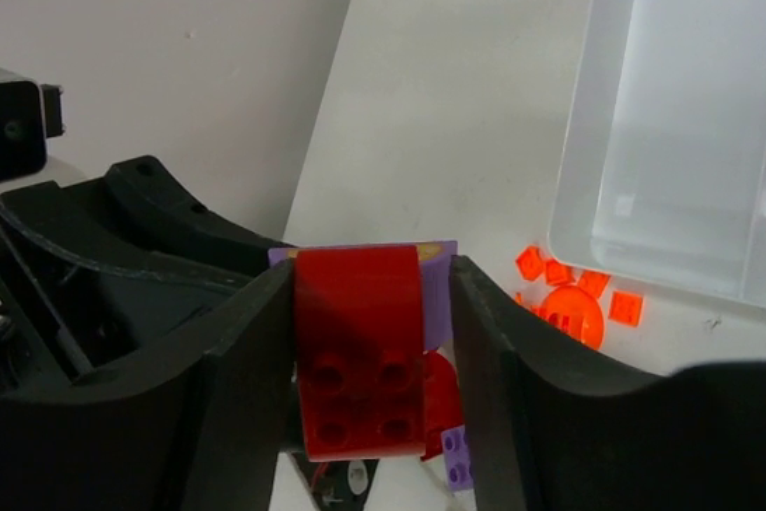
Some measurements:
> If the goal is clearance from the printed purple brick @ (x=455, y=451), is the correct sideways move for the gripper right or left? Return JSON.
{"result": "left"}
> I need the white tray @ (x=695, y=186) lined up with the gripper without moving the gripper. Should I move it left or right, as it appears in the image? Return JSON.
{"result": "left"}
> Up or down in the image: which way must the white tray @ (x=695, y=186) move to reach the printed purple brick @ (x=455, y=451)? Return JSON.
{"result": "down"}
